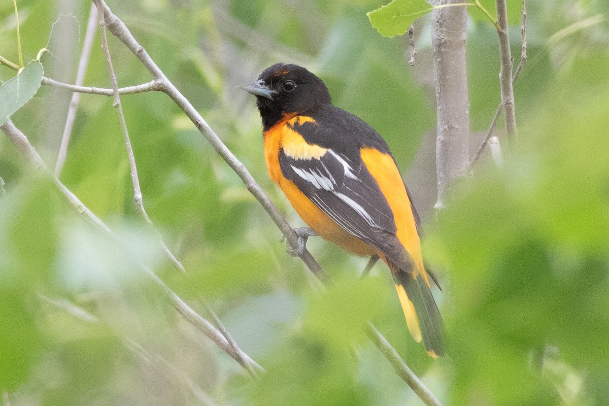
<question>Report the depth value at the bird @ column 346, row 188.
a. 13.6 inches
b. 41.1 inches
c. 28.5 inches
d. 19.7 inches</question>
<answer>d</answer>
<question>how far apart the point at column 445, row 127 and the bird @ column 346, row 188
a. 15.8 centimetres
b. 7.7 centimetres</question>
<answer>b</answer>
